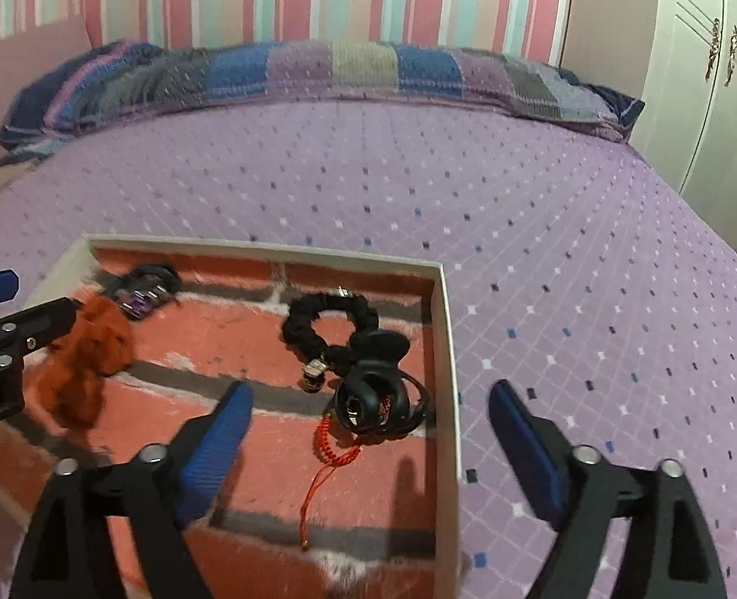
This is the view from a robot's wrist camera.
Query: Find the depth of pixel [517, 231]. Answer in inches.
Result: Around 13 in
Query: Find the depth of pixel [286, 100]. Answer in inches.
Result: Around 28 in
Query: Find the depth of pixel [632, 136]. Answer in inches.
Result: Around 31 in
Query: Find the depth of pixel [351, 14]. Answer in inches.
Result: Around 40 in
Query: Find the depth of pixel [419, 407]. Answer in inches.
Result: Around 7 in
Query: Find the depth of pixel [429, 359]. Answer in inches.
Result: Around 9 in
